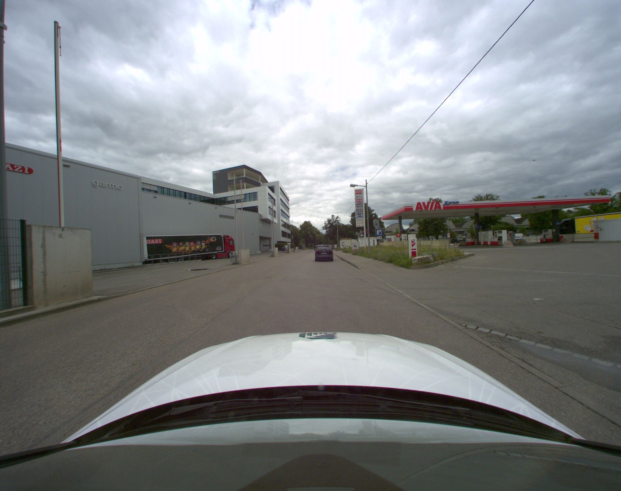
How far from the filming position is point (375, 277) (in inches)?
406

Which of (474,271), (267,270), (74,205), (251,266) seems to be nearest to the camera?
(474,271)

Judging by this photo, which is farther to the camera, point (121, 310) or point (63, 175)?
point (63, 175)

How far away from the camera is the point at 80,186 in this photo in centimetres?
2067

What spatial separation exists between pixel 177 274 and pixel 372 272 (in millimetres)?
11231

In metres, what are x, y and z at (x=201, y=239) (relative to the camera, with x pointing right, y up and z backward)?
(-16.77, 0.64, -34.24)

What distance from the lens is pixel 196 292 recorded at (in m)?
7.77

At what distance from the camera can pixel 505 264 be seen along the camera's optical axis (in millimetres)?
11799

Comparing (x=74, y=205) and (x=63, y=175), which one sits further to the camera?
(x=74, y=205)

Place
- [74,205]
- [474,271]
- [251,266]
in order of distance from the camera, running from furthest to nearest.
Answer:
1. [74,205]
2. [251,266]
3. [474,271]

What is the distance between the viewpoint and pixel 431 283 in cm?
812

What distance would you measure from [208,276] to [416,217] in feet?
110

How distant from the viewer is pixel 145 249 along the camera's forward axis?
26.7 meters

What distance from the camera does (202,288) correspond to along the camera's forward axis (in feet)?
28.6

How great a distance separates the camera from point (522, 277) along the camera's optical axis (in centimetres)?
820

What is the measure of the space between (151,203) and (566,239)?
5572cm

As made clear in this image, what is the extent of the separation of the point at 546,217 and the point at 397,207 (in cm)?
6884

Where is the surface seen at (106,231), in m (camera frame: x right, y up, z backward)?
(-19.96, 1.21, -22.19)

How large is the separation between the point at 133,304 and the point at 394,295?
7332 mm

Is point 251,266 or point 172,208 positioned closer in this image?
point 251,266

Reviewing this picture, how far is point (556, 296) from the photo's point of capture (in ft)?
18.6

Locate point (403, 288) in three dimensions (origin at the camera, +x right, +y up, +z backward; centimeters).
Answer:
(295, -146, -774)

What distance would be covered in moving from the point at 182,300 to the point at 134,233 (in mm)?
23598
